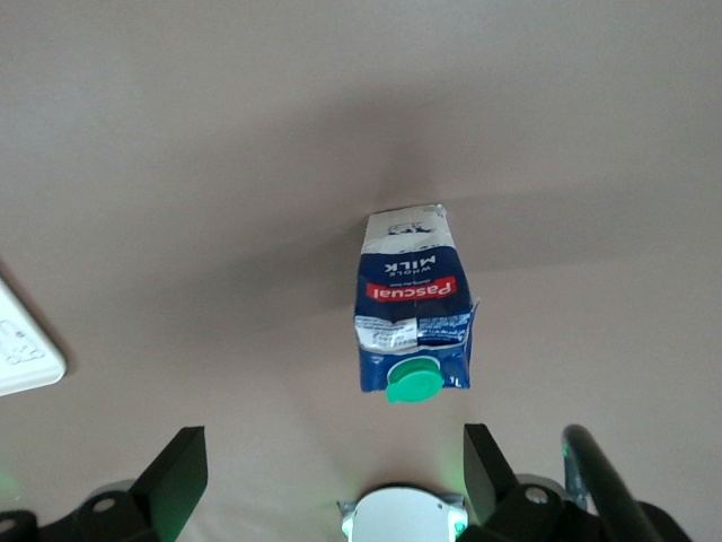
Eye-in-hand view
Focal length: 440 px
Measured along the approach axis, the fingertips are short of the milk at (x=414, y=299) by 0.109 metres.
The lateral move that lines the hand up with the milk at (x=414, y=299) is 0.043 metres to the right.
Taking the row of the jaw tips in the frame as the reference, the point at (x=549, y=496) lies below it.
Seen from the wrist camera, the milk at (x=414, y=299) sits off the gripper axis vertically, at 0.031 metres up.
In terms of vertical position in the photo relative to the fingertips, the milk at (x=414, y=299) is further up.
